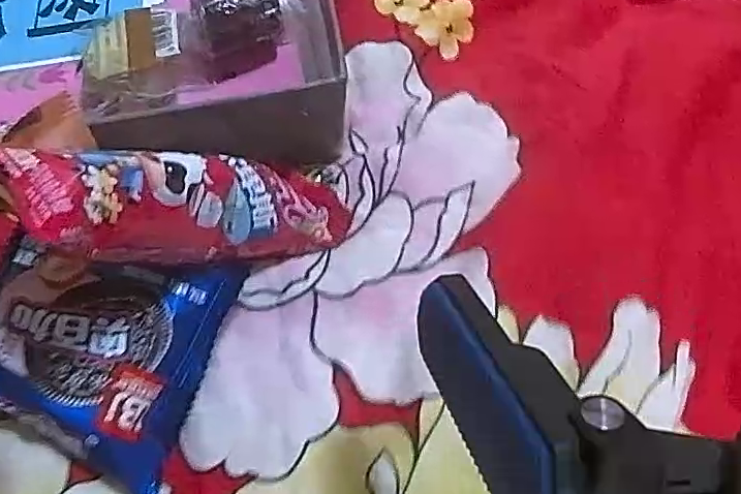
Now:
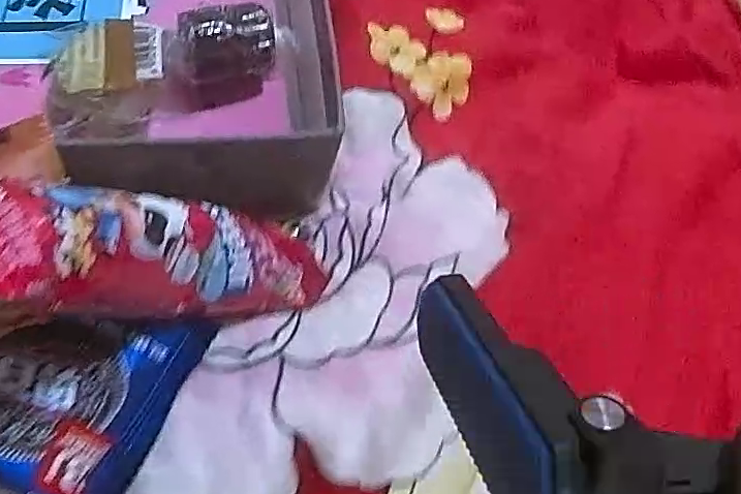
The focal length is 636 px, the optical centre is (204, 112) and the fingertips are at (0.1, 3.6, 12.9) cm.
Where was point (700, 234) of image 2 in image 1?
[715, 140]
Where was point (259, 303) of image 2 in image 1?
[288, 244]
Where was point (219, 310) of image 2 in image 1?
[249, 252]
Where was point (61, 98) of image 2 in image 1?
[91, 85]
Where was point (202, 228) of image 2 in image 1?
[221, 175]
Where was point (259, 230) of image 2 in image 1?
[280, 177]
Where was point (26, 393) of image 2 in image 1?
[82, 345]
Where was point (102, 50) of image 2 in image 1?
[124, 37]
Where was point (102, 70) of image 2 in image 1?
[126, 55]
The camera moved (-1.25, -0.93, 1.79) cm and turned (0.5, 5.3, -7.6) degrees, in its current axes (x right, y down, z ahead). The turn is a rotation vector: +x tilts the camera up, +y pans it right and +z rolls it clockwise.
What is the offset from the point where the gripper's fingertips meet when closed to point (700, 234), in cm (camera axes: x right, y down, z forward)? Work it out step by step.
Same point in image 1: (715, 140)
Lens distortion: noticeable, but triangulation still works here
Corrected for the turn = (715, 140) rotated by (-0.5, -5.3, 7.6) degrees = (617, 203)
Disparity in x = 617 - 700 = -83 px
Pixels from centre = 617 - 204 = 413 px
Depth = (focal length * move right - pixels from centre * move ahead) / disparity = (636 * (-1.25) - 413 * 1.79) / (-83) = (-795 - 739.27) / (-83) = -1534.27 / (-83) = 18.5 cm
Right of the camera ~ 19.0 cm
Down from the camera ~ 4.6 cm
Offset = (right, down, depth) - fingertips = (19.0, 4.6, 18.5) - (0.1, 3.6, 12.9) = (18.9, 1.0, 5.6) cm
If I closed now, would that point be between the fingertips? no
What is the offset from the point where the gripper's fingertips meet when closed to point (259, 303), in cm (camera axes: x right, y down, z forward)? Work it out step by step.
Same point in image 1: (288, 244)
Lens distortion: small
Corrected for the turn = (288, 244) rotated by (-0.5, -5.3, 7.6) degrees = (211, 255)
Disparity in x = 211 - 259 = -48 px
Pixels from centre = 211 - 204 = 7 px
Depth = (focal length * move right - pixels from centre * move ahead) / disparity = (636 * (-1.25) - 7 * 1.79) / (-48) = (-795 - 12.53) / (-48) = -807.53 / (-48) = 16.8 cm
Right of the camera ~ 1.5 cm
Down from the camera ~ 5.2 cm
Offset = (right, down, depth) - fingertips = (1.5, 5.2, 16.8) - (0.1, 3.6, 12.9) = (1.4, 1.6, 3.9) cm
If I closed now, would that point be between the fingertips? no
